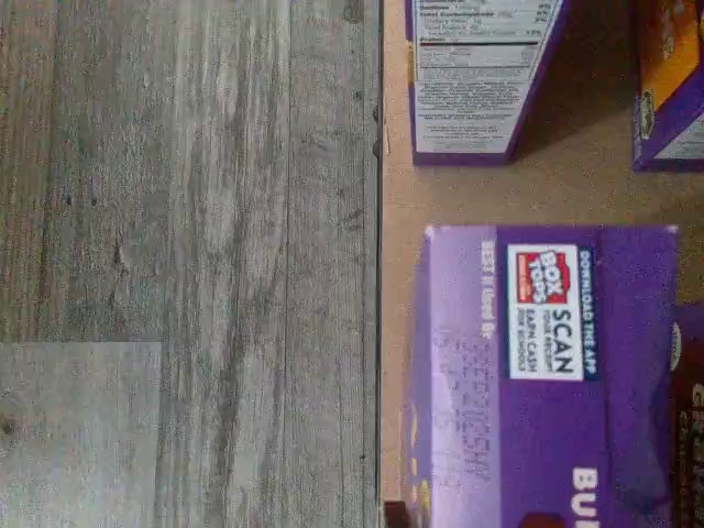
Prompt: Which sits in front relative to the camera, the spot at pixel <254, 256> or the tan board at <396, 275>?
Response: the tan board at <396, 275>

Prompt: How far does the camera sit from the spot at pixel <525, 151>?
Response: about 0.331 metres

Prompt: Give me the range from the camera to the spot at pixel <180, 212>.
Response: about 0.417 metres

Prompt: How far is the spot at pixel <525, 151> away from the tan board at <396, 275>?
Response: about 0.089 metres

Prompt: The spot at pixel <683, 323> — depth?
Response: about 0.275 metres

